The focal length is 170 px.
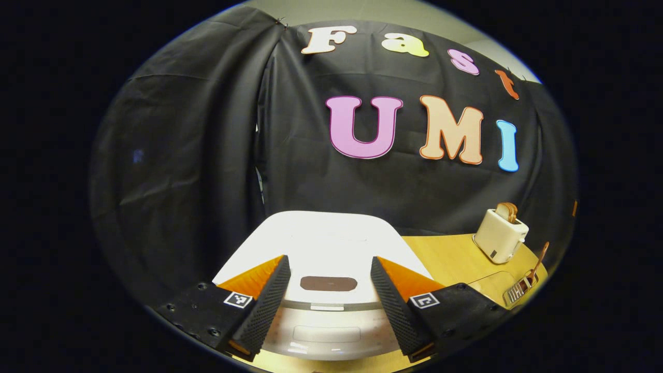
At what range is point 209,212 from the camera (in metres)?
0.448

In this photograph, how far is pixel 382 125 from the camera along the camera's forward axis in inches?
22.06

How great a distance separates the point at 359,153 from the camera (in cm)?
60.8

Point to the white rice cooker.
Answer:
[323, 244]

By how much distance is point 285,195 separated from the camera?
2.308ft

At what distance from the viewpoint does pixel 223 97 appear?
413 millimetres

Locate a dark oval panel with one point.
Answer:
(328, 283)

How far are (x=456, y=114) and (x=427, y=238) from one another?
1.902 feet

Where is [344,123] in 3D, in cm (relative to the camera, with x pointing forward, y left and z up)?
(59.5, -5.6, 28.9)

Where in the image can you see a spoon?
(526, 283)

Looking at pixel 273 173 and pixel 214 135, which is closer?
pixel 214 135

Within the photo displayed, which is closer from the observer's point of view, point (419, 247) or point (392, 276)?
point (392, 276)

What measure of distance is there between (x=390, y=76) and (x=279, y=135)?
21.68 inches

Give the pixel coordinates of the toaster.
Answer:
(500, 232)

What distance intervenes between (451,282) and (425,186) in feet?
1.394

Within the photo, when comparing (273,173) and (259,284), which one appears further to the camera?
(273,173)

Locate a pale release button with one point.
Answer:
[326,334]

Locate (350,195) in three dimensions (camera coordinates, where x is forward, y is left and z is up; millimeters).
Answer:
(658, -85, -29)

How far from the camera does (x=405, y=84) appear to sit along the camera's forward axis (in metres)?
0.489

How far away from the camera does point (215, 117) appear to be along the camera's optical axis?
41.2cm

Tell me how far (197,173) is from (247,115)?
322mm

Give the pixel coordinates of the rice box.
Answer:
(492, 285)

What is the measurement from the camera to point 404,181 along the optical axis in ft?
1.959
